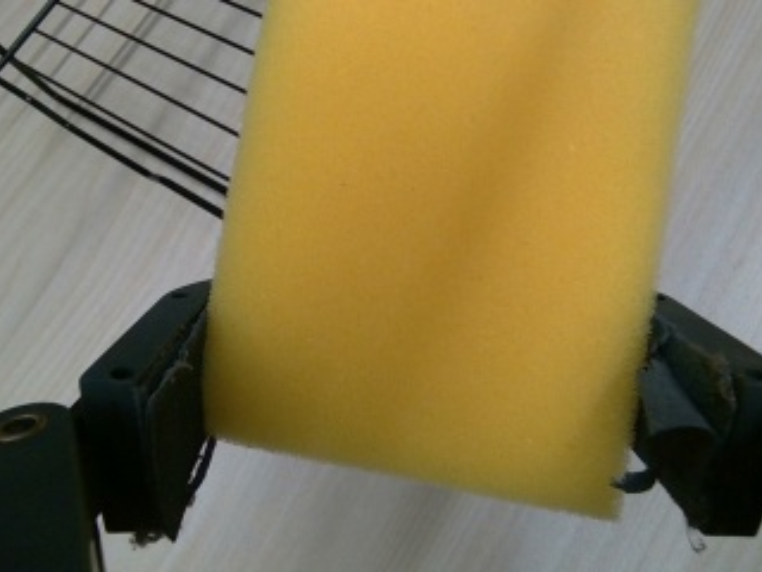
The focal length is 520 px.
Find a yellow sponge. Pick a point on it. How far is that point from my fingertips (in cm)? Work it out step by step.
Where the fingertips would meet: pixel (411, 320), depth ≈ 11.4 cm
Yellow sponge: pixel (432, 303), depth ≈ 7.8 cm
Ahead = object depth − fingertip depth = 7.8 − 11.4 = -3.6 cm
Right of the fingertips ≈ 0.0 cm
Down from the fingertips ≈ -0.5 cm
Distance = √(ahead² + right² + down²) = √((-3.6)² + 0.0² + (-0.5)²) = 3.6 cm
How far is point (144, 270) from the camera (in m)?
0.238
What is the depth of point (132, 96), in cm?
27.1
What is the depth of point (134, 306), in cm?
23.4
